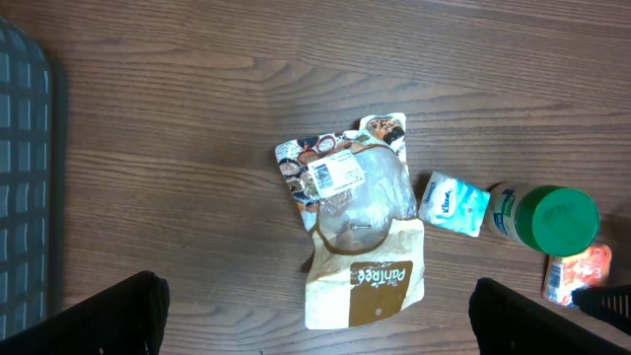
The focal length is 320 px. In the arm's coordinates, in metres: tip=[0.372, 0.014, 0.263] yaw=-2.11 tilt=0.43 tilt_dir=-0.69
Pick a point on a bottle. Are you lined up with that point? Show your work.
Bottle: at (544, 216)
Going straight down, the gripper lands at: (300, 203)
Gap right in the picture ≈ 0.224 m
Gap up in the picture ≈ -0.007 m
Picture right, in the arm's axes = (cos(yaw), sin(yaw)) = (cos(-2.11), sin(-2.11)) = (-0.513, -0.858)
Picture up, in the arm's axes = (-sin(yaw), cos(yaw)) = (0.858, -0.513)
Move = gap right * picture right + gap up * picture up = 0.224 * (-0.513, -0.858) + (-0.007) * (0.858, -0.513) = (-0.121, -0.189) m
Target = tip + move = (0.372, 0.014) + (-0.121, -0.189) = (0.251, -0.175) m
Length of the move = sqrt((-0.121)^2 + (-0.189)^2) = 0.224 m
Lined up (within 0.02 m)? 0.224 >= 0.02, so no
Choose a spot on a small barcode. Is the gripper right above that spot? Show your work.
Small barcode: at (325, 182)
Going straight down, the gripper lands at: (300, 203)
Gap right in the picture ≈ 0.024 m
Gap up in the picture ≈ 0.022 m
Picture right, in the arm's axes = (cos(yaw), sin(yaw)) = (cos(-2.11), sin(-2.11)) = (-0.513, -0.858)
Picture up, in the arm's axes = (-sin(yaw), cos(yaw)) = (0.858, -0.513)
Move = gap right * picture right + gap up * picture up = 0.024 * (-0.513, -0.858) + 0.022 * (0.858, -0.513) = (0.007, -0.032) m
Target = tip + move = (0.372, 0.014) + (0.007, -0.032) = (0.379, -0.018) m
Length of the move = sqrt(0.007^2 + (-0.032)^2) = 0.033 m
Lined up (within 0.02 m)? 0.033 >= 0.02, so no
